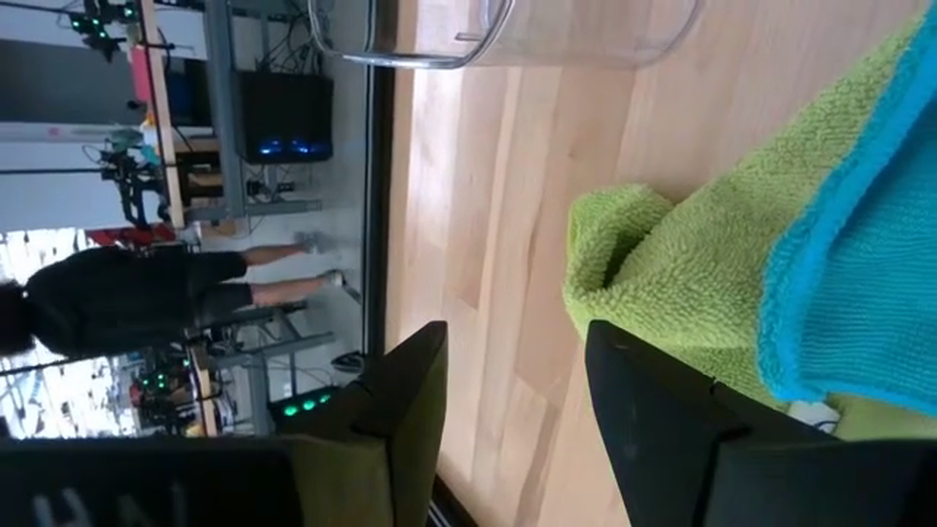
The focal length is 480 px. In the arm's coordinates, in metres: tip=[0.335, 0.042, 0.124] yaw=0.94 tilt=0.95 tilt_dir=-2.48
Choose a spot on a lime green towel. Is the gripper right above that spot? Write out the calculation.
Lime green towel: pixel (688, 264)
Going straight down, the gripper lands at: (669, 313)
Gap right in the image ≈ 0.000 m
Gap up in the image ≈ 0.015 m
Image right, in the arm's axes = (cos(yaw), sin(yaw)) = (cos(0.94), sin(0.94)) = (0.590, 0.808)
Image up, in the arm's axes = (-sin(yaw), cos(yaw)) = (-0.808, 0.590)
Move = gap right * image right + gap up * image up = 0.000 * (0.590, 0.808) + 0.015 * (-0.808, 0.590) = (-0.012, 0.009) m
Goal = tip + move = (0.335, 0.042) + (-0.012, 0.009) = (0.323, 0.051) m
Distance to move = sqrt((-0.012)^2 + 0.009^2) = 0.015 m
Lined up (within 0.02 m)? 0.015 < 0.02, so yes
